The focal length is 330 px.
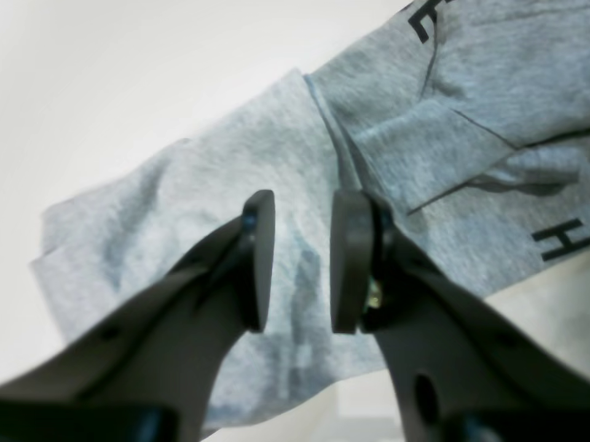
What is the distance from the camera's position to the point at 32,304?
0.739ft

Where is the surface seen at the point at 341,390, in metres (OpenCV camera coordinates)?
(0.030, 0.109, 0.211)

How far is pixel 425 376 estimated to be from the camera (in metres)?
0.070

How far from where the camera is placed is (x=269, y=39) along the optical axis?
0.752 feet

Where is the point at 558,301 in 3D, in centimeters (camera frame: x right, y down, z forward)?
(17.8, 5.5, 21.2)

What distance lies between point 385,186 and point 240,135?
10.0 cm

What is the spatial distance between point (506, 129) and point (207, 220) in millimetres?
202

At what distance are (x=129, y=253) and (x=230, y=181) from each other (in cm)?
7.9

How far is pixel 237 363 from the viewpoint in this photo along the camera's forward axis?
20.9 cm

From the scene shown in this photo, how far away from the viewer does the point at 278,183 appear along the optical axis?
22.0cm

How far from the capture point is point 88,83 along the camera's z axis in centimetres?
23.4

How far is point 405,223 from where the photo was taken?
8.45 inches

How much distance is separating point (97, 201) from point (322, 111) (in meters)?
0.156

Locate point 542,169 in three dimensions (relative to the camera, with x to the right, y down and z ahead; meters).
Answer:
(0.162, -0.034, 0.207)

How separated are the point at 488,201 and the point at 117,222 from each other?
24.4cm

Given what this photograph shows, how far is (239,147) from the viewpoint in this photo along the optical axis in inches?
8.63

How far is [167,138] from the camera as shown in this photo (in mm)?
227

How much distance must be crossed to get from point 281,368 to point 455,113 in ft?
0.656
